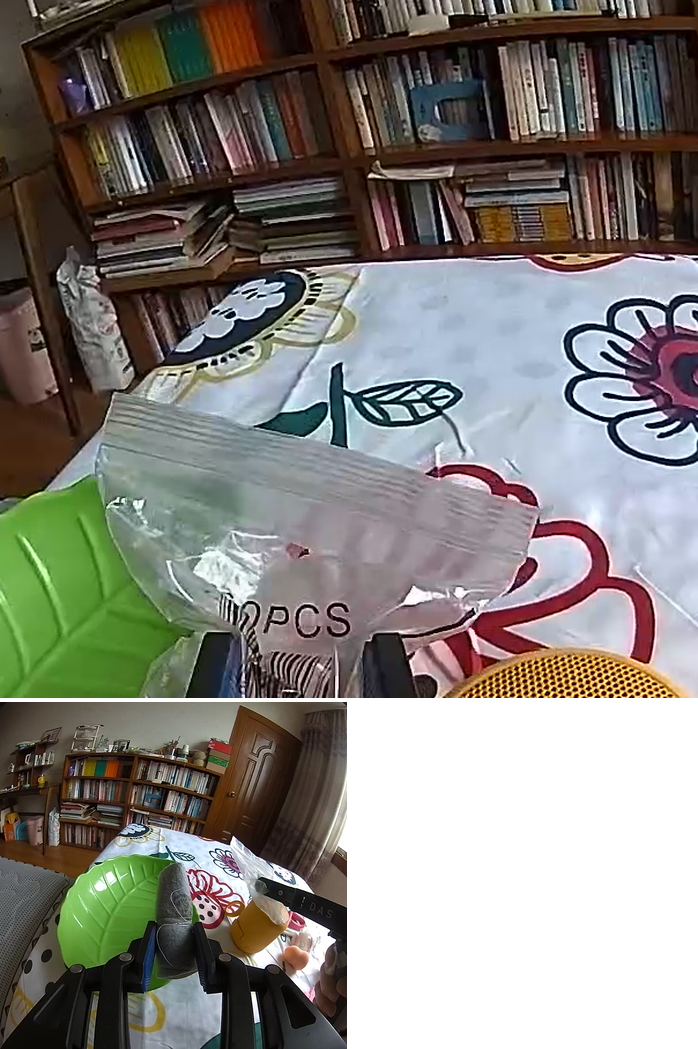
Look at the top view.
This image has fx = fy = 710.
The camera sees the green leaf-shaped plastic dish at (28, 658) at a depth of 10.3 in.
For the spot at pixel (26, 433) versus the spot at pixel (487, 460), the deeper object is the spot at pixel (26, 433).
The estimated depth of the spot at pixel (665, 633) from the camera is 8.5 in.
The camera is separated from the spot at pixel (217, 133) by 67.2 in.
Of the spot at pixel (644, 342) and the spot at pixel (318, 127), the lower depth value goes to the spot at pixel (644, 342).
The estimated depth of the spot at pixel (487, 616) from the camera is 9.5 in.
